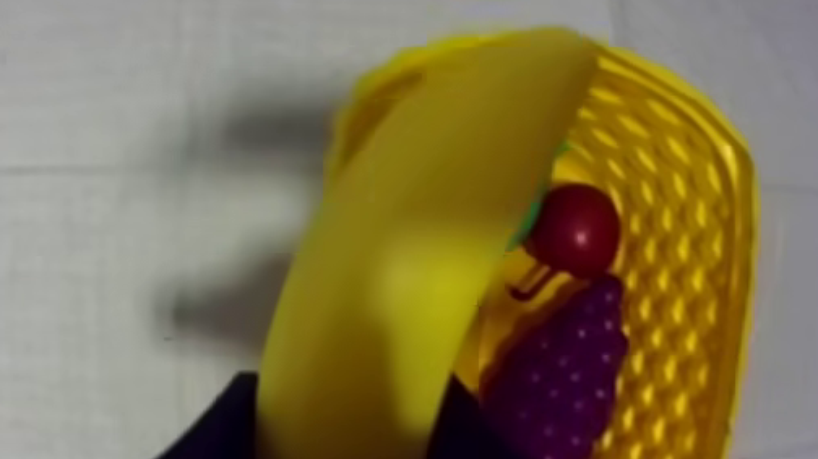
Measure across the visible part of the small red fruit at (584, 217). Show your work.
Actual size ≈ 4.0 cm
Edge pixels: (561, 269), (597, 189)
Apparent size = √((597 - 561)² + (269 - 189)²) = 88 px
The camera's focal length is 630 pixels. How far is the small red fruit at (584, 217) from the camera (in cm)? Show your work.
Distance from the camera = focal length × actual size / apparent size = 630 × 4.0 / 88 = 28.6 cm
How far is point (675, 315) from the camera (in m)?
0.263
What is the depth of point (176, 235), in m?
0.298
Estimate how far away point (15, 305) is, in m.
0.290
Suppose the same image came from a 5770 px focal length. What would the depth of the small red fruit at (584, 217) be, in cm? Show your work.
Distance from the camera = focal length × actual size / apparent size = 5770 × 4.0 / 88 = 262.3 cm
